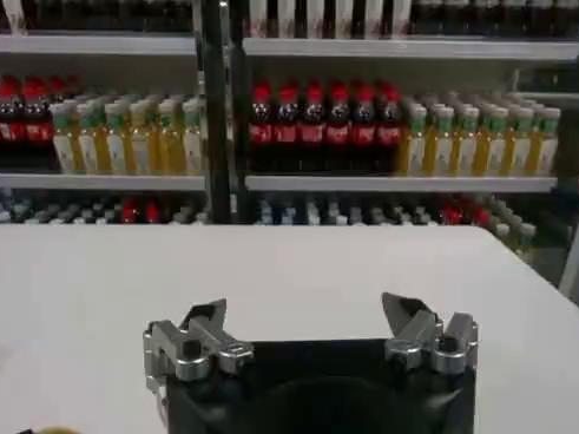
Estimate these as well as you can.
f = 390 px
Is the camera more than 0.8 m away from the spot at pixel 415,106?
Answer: yes
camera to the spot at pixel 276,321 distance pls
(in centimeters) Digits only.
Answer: 40.3
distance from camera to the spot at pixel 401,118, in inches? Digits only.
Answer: 43.3
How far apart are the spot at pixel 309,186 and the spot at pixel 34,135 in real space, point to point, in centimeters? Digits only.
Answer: 78.1
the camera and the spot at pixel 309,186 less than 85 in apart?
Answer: yes
